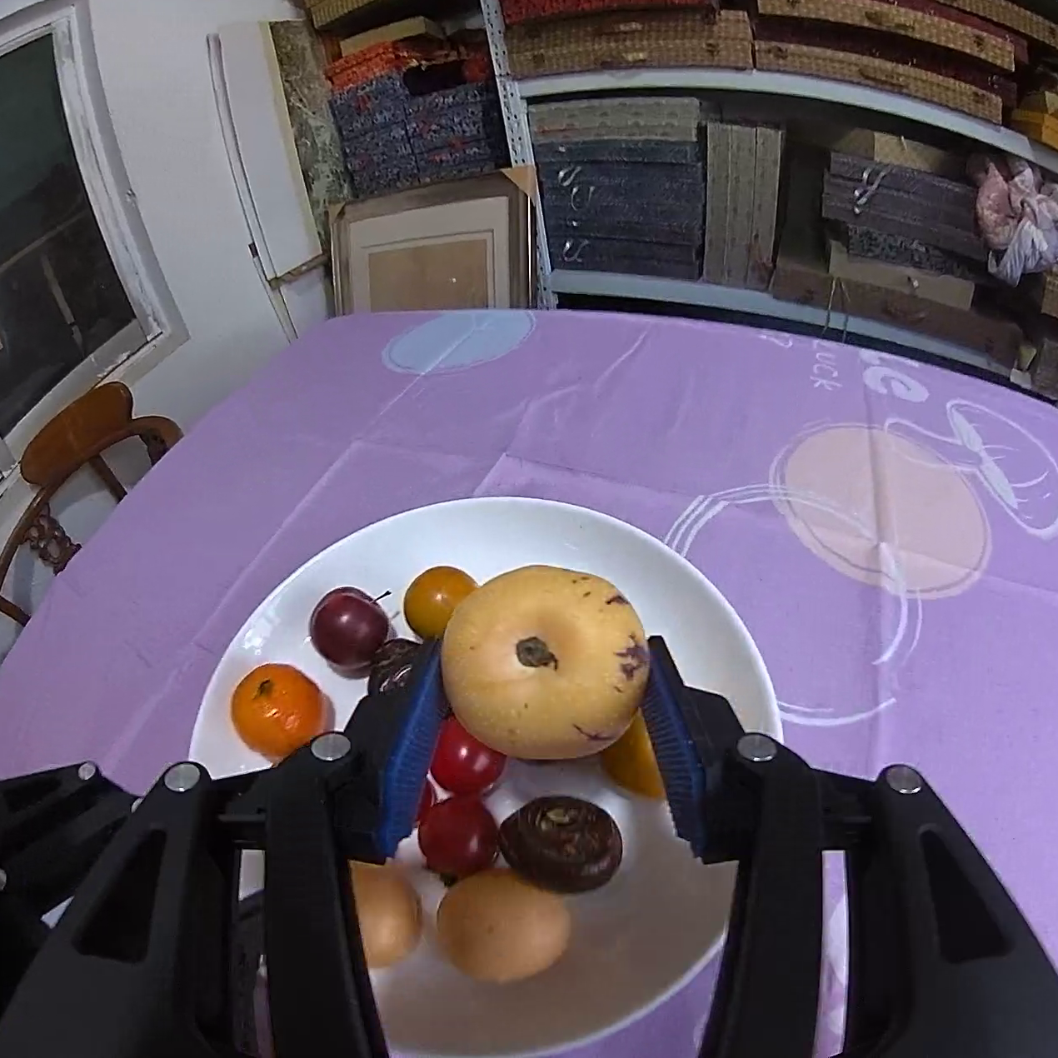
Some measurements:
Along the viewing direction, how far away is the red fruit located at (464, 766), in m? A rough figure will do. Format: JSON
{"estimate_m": 0.18}

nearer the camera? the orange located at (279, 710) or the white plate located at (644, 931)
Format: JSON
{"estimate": "white plate"}

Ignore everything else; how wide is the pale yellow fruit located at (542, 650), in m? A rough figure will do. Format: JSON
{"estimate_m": 0.04}

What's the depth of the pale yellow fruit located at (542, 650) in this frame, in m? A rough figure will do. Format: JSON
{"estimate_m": 0.10}

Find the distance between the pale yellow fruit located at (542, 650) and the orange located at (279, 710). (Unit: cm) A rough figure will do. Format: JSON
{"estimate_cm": 15}

